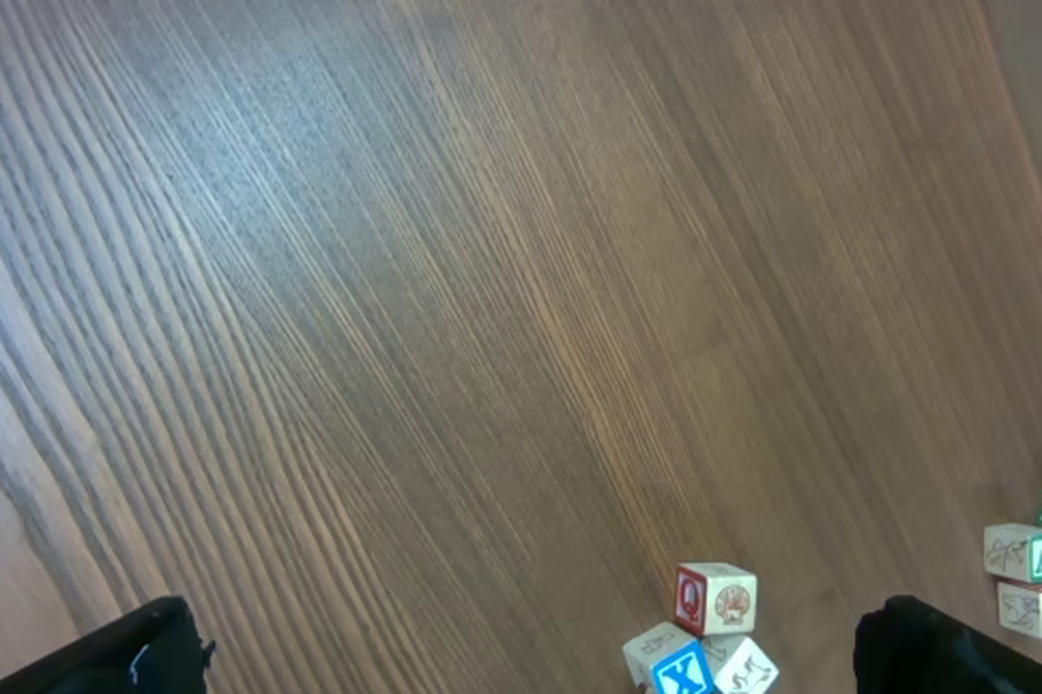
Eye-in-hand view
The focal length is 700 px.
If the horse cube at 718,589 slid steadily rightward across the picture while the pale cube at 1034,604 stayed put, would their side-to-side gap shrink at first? yes
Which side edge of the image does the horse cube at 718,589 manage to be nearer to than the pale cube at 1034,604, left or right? left
